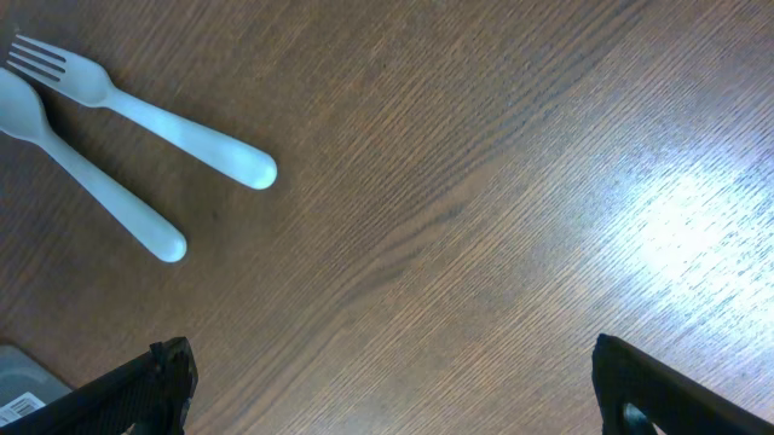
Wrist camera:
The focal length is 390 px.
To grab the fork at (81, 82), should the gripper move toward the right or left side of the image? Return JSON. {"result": "left"}
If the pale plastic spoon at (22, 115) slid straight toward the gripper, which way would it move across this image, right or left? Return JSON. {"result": "right"}
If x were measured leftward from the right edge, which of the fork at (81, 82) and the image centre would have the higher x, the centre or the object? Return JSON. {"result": "the object"}
